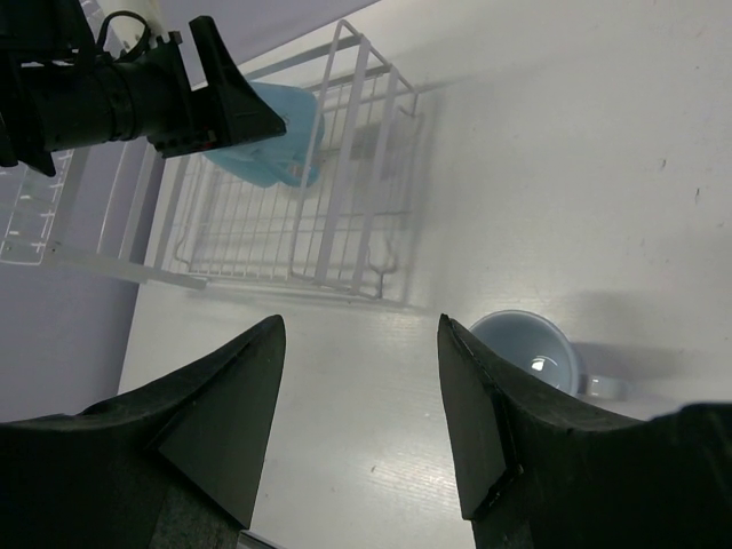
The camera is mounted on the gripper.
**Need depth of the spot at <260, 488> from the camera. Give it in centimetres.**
Depth: 53.9 centimetres.

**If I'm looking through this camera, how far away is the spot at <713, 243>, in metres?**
I'd say 0.332 metres.

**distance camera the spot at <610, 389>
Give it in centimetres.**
It's about 27.8 centimetres away.

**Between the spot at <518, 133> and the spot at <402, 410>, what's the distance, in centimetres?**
30.1 centimetres or so.

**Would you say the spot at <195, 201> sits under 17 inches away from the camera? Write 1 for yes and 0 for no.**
0

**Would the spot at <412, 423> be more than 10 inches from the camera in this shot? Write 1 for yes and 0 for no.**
1

